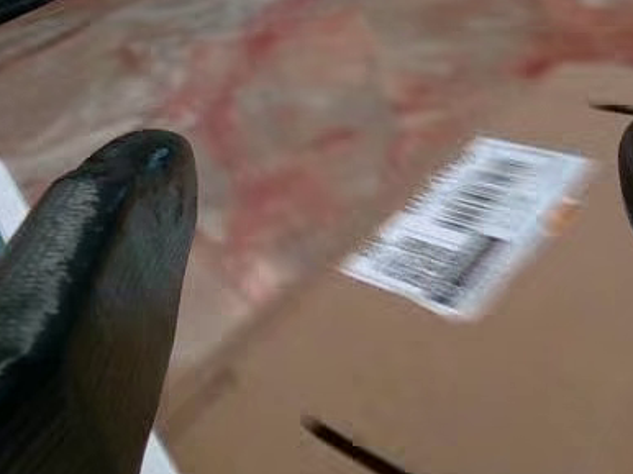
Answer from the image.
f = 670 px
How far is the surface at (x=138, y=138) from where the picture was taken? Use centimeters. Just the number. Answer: 9.0
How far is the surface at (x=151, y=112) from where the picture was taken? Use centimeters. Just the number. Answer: 42.5
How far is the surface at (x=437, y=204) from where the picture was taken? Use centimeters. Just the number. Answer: 23.4
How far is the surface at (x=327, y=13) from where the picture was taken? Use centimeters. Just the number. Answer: 51.4
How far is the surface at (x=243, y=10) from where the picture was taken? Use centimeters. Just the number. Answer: 58.0
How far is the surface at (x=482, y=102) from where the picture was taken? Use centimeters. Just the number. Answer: 31.7
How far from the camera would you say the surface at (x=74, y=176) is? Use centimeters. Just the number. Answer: 7.6
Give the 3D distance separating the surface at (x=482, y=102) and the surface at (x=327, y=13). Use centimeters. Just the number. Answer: 23.8
